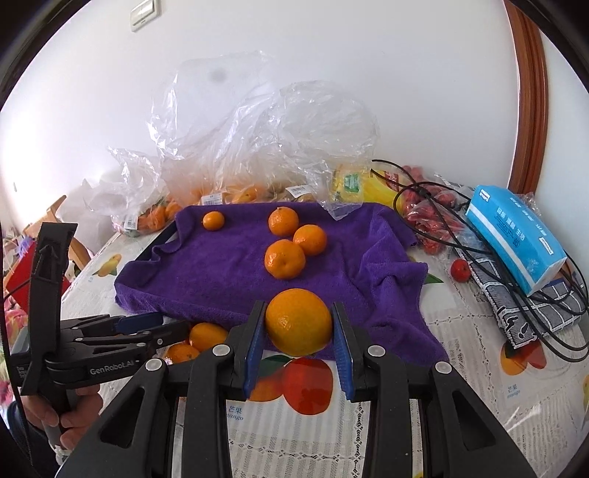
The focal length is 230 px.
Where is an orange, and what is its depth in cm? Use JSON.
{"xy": [298, 322], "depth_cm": 9.9}
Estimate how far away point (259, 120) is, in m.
0.243
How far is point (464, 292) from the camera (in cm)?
20.3
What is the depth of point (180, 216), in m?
0.352
